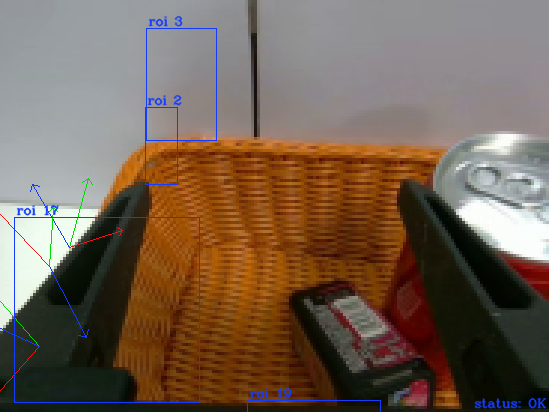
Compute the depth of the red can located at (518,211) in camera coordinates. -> About 12.2 cm.
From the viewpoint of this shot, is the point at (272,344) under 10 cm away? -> No.
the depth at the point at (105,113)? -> About 24.4 cm.
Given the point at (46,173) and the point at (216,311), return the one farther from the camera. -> The point at (46,173).
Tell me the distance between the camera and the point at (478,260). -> About 10.1 cm.
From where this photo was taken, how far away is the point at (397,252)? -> About 27.8 cm.
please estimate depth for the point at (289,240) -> About 28.2 cm.
